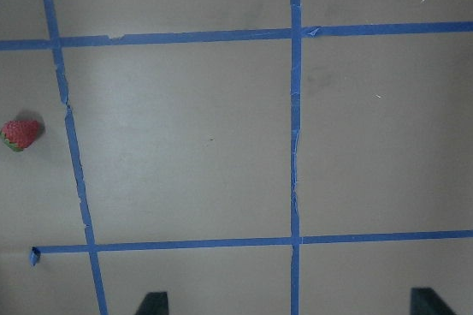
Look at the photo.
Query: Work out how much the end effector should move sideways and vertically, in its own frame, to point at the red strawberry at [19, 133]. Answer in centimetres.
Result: Move the gripper 25.5 centimetres to the left and 5.5 centimetres up.
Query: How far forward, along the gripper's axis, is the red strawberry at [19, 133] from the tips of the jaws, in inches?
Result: About 9.6 inches along the axis.
